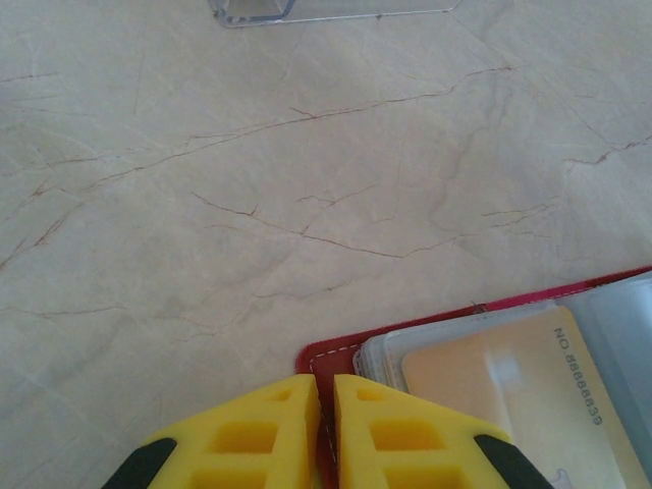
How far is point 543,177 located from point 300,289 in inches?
4.21

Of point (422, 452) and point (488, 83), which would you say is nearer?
point (422, 452)

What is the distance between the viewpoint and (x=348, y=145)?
12.6 cm

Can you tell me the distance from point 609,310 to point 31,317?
152 millimetres

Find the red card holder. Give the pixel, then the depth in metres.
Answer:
(331, 354), 0.101 metres

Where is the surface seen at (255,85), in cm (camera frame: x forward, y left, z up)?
(12.2, 2.0, 4.9)

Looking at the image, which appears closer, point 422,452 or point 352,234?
point 422,452

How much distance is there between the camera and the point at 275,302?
0.102m

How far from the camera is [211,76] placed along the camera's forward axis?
0.388ft

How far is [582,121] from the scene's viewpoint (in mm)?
170

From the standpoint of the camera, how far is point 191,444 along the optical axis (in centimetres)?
6.2

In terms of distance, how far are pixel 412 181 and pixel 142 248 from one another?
8.2cm

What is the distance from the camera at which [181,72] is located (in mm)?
115

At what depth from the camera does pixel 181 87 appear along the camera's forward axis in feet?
0.374

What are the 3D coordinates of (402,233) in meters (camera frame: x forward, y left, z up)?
(0.121, -0.025, 0.004)

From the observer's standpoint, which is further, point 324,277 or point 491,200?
point 491,200

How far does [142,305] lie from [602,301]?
0.129 metres

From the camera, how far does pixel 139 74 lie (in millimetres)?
111
